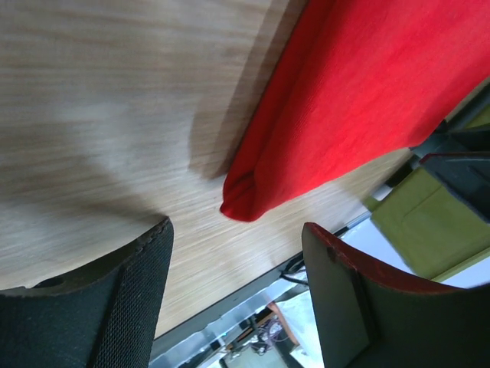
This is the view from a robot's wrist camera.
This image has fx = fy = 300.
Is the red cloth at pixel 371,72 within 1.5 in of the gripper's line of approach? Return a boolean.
False
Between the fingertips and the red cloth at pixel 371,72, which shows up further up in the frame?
In the frame, the red cloth at pixel 371,72 appears further up.
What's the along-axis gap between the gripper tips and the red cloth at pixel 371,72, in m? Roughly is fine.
0.03 m along the approach axis.
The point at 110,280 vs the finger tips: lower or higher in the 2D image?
In the 2D image, the point at 110,280 appears lower than the finger tips.
